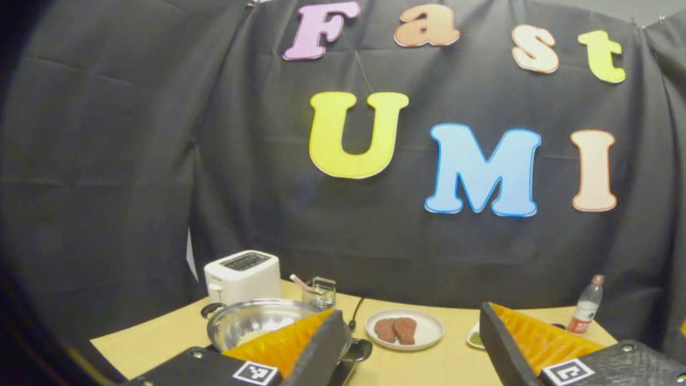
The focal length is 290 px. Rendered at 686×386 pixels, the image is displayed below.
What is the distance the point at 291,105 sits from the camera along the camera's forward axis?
1043 mm

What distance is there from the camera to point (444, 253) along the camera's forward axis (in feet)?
2.887

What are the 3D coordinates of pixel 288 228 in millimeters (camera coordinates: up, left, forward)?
(-155, 211, 1052)

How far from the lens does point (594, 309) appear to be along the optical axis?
46.2 centimetres

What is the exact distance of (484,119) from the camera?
0.818 m

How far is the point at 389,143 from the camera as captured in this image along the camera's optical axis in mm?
917

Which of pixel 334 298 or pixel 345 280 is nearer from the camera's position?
pixel 334 298

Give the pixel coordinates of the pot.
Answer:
(249, 319)

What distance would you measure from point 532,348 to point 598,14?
1.516 metres

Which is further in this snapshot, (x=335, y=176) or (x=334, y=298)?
(x=335, y=176)

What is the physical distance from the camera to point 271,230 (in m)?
1.077

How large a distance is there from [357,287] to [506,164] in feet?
2.371

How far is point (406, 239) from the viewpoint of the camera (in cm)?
92.0

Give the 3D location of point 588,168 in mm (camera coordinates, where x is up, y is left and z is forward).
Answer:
(83, -842, 694)

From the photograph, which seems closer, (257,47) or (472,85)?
(472,85)

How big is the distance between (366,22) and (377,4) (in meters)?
0.120

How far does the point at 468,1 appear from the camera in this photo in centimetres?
80.4

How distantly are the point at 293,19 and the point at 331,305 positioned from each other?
4.379ft
